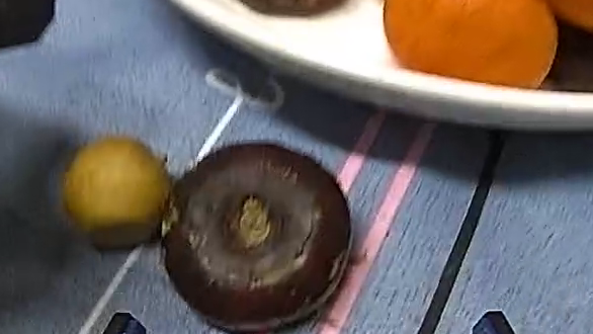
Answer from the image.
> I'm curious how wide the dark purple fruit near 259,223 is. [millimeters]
About 40 millimeters
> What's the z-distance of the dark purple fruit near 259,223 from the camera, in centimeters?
About 12.9 centimeters
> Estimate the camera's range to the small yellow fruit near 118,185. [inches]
About 5.3 inches
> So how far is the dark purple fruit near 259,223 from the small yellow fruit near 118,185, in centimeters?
About 3.4 centimeters
